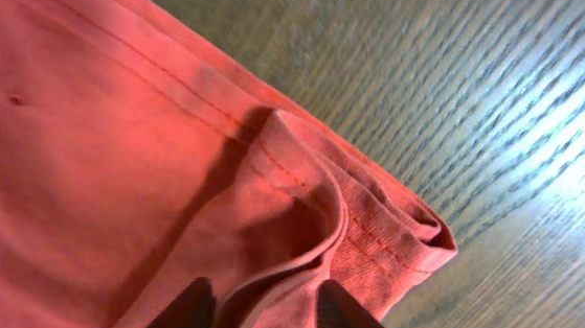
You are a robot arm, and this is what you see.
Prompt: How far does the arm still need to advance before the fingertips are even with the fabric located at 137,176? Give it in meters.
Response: 0.029 meters

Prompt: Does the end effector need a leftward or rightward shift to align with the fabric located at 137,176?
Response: left

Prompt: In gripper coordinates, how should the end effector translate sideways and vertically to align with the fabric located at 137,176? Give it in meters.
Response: left 0.042 meters, then up 0.023 meters

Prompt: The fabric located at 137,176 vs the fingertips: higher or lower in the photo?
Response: higher

